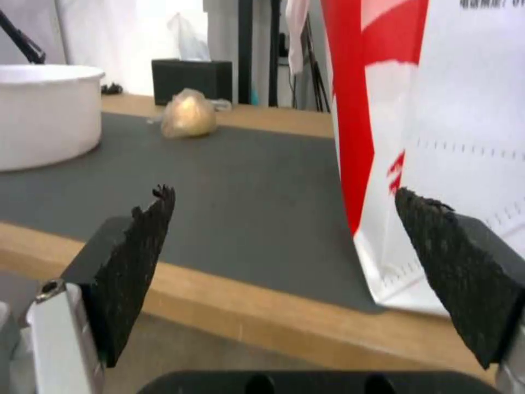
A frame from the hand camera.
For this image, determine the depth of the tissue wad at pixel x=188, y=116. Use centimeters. Its depth is about 51.8 cm.
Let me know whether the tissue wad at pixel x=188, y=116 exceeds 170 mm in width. Nope
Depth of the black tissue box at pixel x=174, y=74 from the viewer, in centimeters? About 75.1 cm from the camera.
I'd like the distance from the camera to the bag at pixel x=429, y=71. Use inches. About 6.8 in from the camera.
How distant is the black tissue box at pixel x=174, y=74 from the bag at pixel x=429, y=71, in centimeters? It comes to 71.1 cm.
